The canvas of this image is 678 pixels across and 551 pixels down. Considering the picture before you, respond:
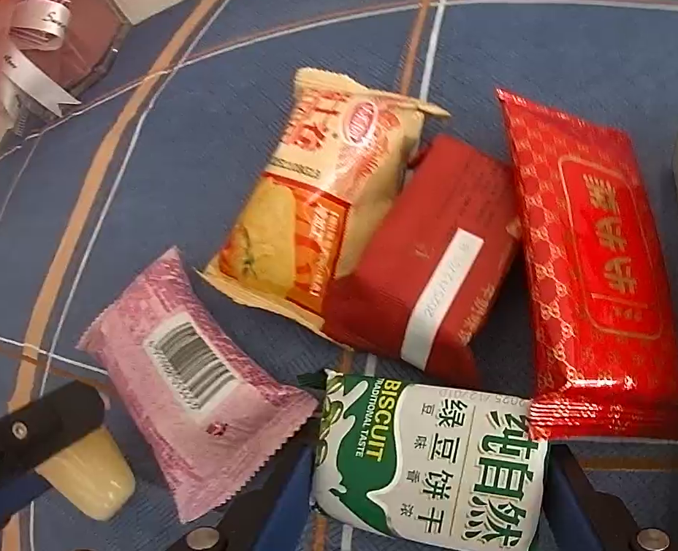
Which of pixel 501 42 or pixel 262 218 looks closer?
pixel 262 218

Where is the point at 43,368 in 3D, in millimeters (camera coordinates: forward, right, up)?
(229, -185, -48)

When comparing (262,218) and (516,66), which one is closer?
(262,218)

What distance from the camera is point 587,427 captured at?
100 millimetres

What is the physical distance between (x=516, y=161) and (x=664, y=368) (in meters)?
0.077

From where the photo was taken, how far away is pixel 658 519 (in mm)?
93

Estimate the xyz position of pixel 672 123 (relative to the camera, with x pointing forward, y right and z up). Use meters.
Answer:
(0.140, 0.132, 0.069)

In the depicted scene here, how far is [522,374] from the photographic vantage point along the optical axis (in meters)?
0.128

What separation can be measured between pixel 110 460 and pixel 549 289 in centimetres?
15.8

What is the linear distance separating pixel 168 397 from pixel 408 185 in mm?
104

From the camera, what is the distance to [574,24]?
0.599 ft

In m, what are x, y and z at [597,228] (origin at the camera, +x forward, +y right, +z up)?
(0.117, 0.075, 0.016)

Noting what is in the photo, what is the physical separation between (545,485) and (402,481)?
0.116 feet

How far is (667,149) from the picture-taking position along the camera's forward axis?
0.137 m

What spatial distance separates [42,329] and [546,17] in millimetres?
343

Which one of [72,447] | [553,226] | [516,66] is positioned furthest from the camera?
[516,66]

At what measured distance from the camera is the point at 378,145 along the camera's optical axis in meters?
0.152

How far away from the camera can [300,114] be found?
0.155 metres

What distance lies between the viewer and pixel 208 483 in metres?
0.135

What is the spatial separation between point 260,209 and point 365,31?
149 mm

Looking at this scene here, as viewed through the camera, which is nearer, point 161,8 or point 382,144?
point 382,144

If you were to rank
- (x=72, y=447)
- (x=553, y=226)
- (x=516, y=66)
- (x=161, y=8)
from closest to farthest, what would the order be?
(x=553, y=226) < (x=72, y=447) < (x=516, y=66) < (x=161, y=8)

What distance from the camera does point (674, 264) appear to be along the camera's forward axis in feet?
0.395
